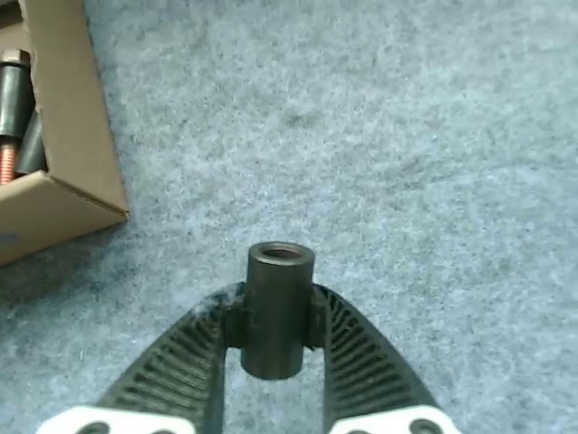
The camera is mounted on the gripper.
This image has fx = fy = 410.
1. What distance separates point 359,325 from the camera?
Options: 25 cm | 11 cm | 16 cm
11 cm
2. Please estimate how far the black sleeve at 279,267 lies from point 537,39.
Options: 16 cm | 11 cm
16 cm
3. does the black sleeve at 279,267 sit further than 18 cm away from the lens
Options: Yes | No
No
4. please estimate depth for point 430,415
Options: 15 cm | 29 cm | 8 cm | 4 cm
8 cm
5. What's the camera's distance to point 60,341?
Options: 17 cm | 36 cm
17 cm
